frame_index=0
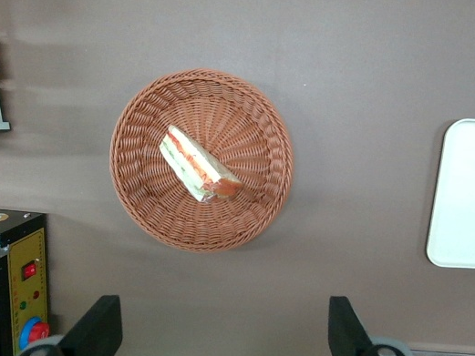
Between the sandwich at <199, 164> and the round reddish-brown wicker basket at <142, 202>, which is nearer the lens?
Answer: sandwich
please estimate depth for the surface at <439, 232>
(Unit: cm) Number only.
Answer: 61.2
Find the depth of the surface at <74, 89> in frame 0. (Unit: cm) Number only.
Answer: 61.4
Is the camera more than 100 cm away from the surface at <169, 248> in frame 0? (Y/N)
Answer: N
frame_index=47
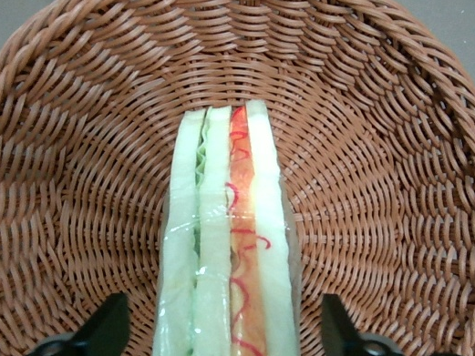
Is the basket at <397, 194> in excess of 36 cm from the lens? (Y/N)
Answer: N
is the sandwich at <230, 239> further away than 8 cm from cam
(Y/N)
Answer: Y
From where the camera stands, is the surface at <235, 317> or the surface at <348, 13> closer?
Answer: surface at <235, 317>
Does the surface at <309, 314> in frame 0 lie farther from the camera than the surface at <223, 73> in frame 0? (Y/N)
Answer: Y
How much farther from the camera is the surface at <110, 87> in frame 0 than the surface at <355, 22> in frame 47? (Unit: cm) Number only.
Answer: 43.3
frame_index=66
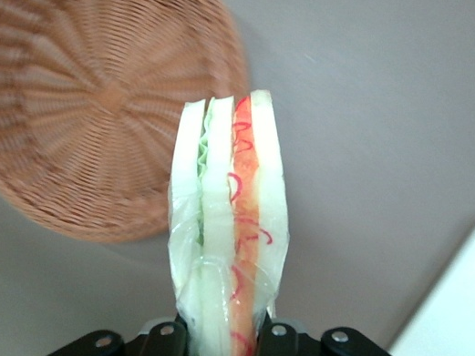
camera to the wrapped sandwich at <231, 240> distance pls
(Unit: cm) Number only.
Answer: 13.4
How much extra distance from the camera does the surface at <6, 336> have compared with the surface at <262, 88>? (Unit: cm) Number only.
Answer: 7.9
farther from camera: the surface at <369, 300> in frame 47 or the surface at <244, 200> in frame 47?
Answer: surface at <369, 300> in frame 47
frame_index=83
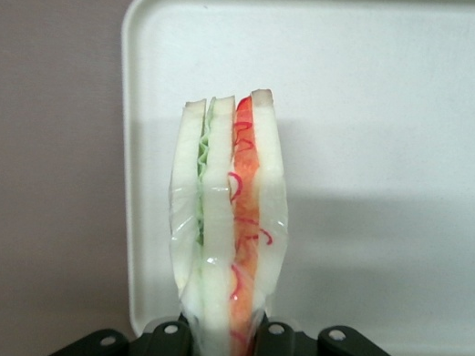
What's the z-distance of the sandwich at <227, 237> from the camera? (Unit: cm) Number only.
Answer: 13.4
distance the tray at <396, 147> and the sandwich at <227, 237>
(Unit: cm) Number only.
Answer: 16.7
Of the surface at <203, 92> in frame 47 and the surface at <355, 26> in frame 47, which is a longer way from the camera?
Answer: surface at <203, 92> in frame 47
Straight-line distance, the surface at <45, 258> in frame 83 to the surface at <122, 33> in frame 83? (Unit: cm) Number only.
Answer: 17.7
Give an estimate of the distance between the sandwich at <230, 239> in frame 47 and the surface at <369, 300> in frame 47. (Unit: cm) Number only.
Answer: 13.4
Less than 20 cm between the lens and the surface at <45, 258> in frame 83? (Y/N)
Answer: N
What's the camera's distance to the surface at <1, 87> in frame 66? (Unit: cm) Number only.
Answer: 39.1
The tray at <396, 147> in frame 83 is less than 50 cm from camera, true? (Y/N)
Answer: Y
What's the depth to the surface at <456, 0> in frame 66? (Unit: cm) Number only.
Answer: 34.2
